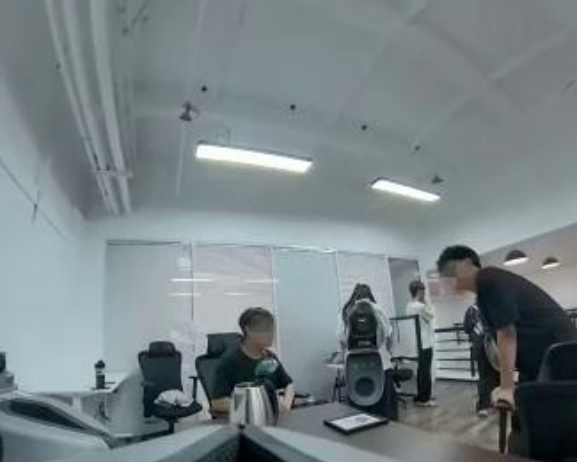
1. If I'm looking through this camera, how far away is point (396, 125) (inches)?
Point (396, 125) sits about 151.8 in away.
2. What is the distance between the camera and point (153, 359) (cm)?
Its depth is about 257.3 cm.
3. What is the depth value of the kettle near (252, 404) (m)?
I'd estimate 0.716 m.
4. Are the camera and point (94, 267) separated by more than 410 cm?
no
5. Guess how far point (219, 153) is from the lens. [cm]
Somewhere near 266.3 cm.
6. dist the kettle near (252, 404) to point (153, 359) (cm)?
251.5 cm or so.
